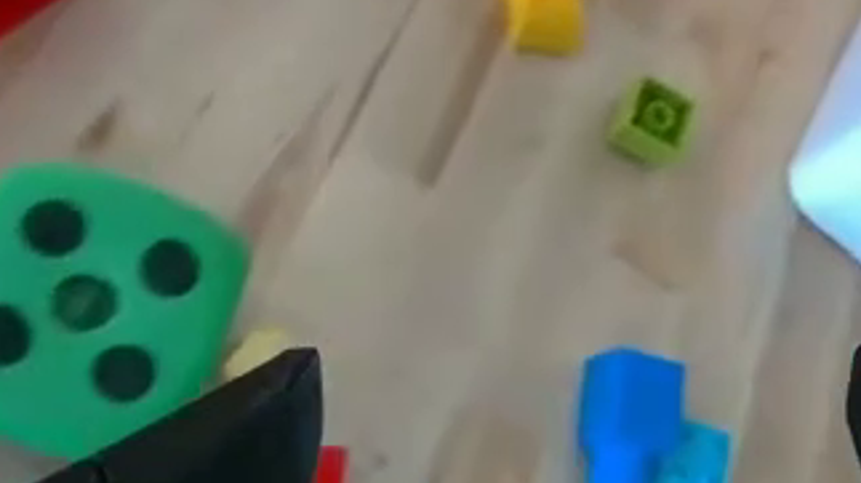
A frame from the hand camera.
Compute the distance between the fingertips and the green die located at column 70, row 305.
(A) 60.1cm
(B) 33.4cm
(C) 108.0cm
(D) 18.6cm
(D)
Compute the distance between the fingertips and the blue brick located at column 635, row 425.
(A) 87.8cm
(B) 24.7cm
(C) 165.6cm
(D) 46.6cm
(B)
